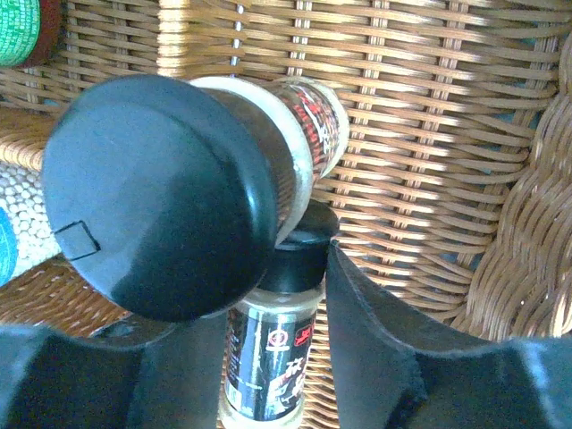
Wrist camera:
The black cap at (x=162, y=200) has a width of 38 mm.
